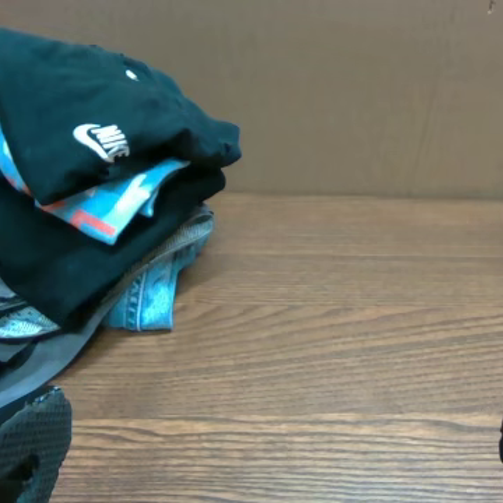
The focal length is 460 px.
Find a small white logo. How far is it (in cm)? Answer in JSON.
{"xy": [109, 146], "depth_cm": 27.3}
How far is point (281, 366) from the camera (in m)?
0.340
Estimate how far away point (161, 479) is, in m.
0.257
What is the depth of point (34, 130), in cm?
26.0
